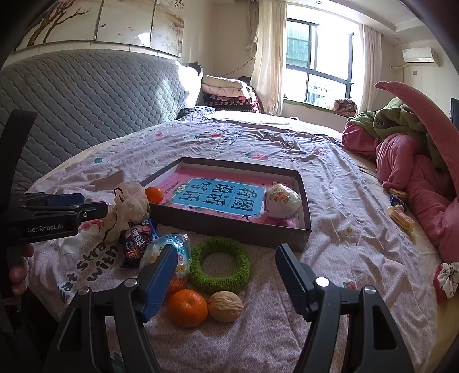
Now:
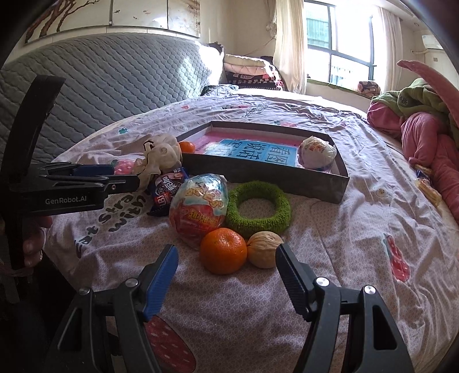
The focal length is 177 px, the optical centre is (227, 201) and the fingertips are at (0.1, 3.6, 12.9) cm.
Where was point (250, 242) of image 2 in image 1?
[210, 301]
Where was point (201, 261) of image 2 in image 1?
[169, 317]
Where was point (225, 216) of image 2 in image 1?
[189, 274]
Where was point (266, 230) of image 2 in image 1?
[225, 289]
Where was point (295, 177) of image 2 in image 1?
[257, 230]
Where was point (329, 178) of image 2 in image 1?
[290, 231]
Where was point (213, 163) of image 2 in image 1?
[179, 215]
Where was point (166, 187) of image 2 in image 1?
[135, 241]
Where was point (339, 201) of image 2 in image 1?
[301, 250]
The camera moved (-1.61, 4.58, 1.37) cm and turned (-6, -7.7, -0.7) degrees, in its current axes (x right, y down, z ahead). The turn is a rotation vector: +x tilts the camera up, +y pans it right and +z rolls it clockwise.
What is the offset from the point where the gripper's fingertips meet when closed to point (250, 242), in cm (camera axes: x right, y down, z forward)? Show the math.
Same point in image 1: (210, 301)
Lens distortion: too large to triangulate
Estimated depth ≈ 14.6 cm
Right of the camera = (x - centre x) · depth / focal length = (250 - 227) · 14.6 / 177 = 1.9 cm
Down from the camera = (y - centre y) · depth / focal length = (242 - 201) · 14.6 / 177 = 3.4 cm
Offset = (right, down, depth) - fingertips = (1.9, 3.4, 14.6) - (0.1, 3.6, 12.9) = (1.8, -0.2, 1.7) cm
Between the fingers? no
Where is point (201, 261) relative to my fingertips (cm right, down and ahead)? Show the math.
Same point in image 1: (169, 317)
Lens distortion: too large to triangulate
Estimated depth ≈ 14.4 cm
Right of the camera ≈ -2.3 cm
Down from the camera ≈ 5.2 cm
Offset = (right, down, depth) - fingertips = (-2.3, 5.2, 14.4) - (0.1, 3.6, 12.9) = (-2.4, 1.6, 1.5) cm
Between the fingers? no
